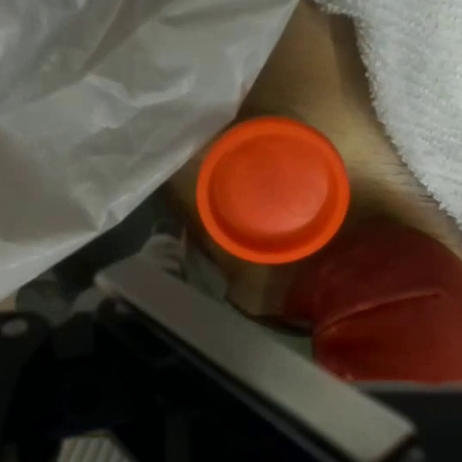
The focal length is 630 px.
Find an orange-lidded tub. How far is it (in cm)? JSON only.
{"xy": [273, 191], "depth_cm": 20.6}
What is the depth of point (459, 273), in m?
0.235
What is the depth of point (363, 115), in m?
0.257
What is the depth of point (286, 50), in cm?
25.0
